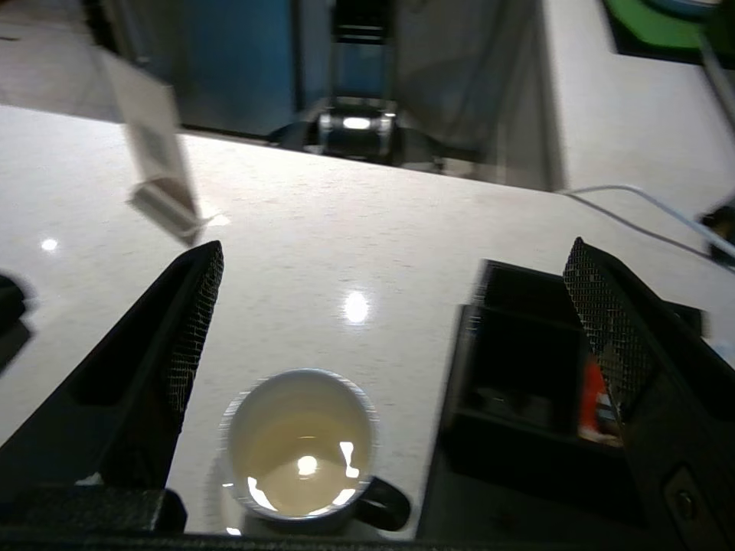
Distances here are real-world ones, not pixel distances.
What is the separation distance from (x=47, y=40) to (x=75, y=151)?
2037mm

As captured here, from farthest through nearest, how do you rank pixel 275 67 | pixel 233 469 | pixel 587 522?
pixel 275 67 > pixel 587 522 > pixel 233 469

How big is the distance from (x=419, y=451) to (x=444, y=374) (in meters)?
0.072

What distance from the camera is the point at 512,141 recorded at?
1190mm

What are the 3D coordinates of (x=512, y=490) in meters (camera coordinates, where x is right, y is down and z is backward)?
(0.106, 0.158, -0.360)

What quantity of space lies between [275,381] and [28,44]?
2485 millimetres

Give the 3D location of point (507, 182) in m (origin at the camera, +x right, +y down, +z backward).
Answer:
(0.327, -0.216, -1.157)

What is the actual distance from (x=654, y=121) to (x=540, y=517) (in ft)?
1.920

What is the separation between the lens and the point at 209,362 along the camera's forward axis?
421mm

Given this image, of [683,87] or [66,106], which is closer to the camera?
[683,87]

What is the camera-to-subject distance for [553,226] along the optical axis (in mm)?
544

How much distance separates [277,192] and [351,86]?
2.749ft

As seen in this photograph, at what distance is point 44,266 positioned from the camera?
0.473m

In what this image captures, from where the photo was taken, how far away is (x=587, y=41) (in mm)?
845

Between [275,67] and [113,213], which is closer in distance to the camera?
[113,213]

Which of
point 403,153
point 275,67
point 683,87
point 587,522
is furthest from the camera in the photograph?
point 275,67

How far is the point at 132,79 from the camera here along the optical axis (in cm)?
41.3

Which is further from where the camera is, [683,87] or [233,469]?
[683,87]

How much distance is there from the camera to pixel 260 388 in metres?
0.304

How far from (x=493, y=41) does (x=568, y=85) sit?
2.962 ft

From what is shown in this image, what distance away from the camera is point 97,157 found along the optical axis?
0.574m

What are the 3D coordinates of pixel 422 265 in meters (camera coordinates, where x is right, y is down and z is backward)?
(0.055, -0.010, -0.499)

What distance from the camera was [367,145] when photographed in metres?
1.298
